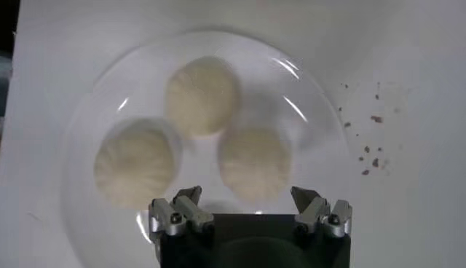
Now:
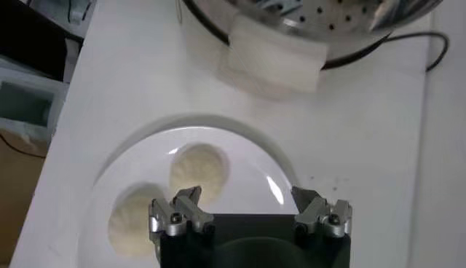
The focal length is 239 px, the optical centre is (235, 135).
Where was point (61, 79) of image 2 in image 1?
hidden
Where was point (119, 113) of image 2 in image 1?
[91, 38]
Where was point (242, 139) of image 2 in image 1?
[252, 42]
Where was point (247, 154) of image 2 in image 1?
[262, 62]
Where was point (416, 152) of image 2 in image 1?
out of view
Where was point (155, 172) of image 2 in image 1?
[147, 103]
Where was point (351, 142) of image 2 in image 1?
[395, 37]
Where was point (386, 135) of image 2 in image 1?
[444, 21]
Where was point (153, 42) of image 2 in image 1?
out of view
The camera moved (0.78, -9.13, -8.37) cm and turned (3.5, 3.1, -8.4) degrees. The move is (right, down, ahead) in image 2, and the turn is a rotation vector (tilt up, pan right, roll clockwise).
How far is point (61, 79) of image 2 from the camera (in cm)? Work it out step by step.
In image 1: hidden, so can't triangulate
Depth by eye ≈ 81.5 cm
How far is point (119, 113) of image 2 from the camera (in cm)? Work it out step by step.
In image 1: (91, 38)
Lens distortion: small
Without the rotation = (91, 38) rotated by (-3.5, -3.1, 8.4) degrees = (92, 31)
Shift in y = 31 − 113 = -82 px
Pixels from centre = 31 − 135 = -104 px
Depth = (focal length × move down − pixels from centre × move ahead) / shift = (239 × (-9.13) − (-104) × (-8.37)) / (-82) = (-2182.07 − 870.48) / (-82) = -3052.55 / (-82) = 37.2 cm
